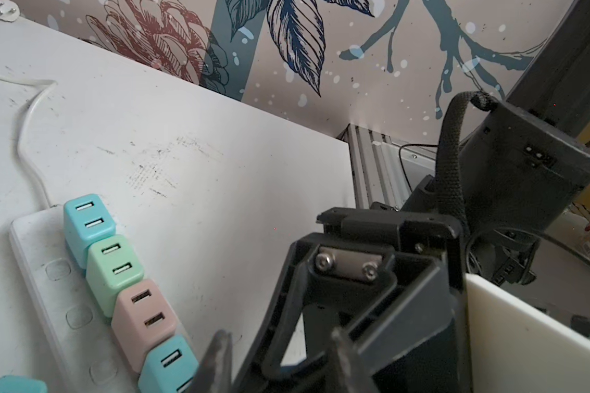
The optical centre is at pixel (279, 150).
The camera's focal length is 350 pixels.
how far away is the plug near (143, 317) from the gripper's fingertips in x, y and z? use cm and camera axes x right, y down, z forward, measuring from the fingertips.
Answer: [-8.5, 5.1, 13.0]
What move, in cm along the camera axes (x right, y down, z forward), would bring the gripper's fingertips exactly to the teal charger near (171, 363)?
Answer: [-6.4, 7.2, 11.9]
